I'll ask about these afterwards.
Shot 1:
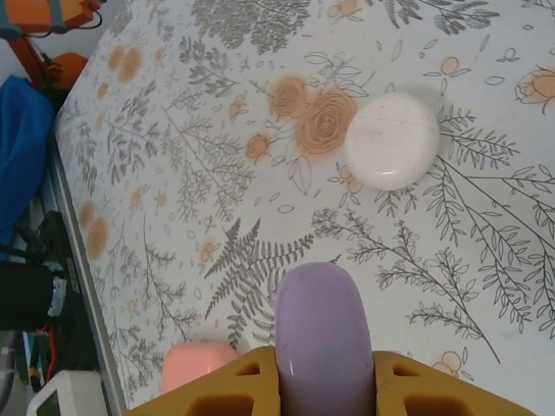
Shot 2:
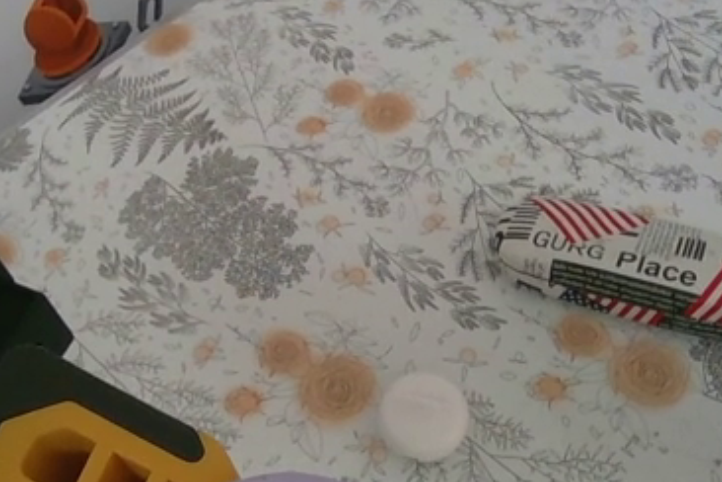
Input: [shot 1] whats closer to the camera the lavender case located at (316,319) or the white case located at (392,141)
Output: The lavender case
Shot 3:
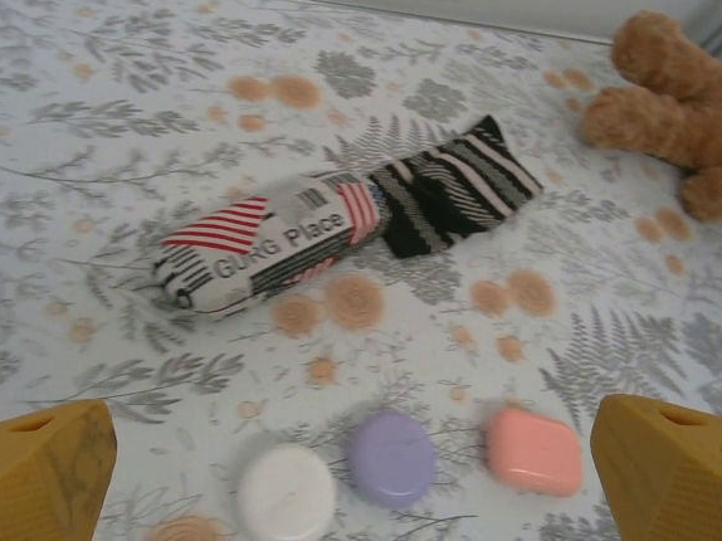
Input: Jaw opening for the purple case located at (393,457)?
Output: Around 1.9 in
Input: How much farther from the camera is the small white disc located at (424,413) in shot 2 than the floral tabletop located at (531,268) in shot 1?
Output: 9.8 in
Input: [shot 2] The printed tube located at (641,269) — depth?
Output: Around 16.5 in
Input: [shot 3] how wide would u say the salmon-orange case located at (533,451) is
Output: Around 2.4 in
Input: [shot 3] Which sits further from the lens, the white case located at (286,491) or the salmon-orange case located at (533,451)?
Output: The salmon-orange case
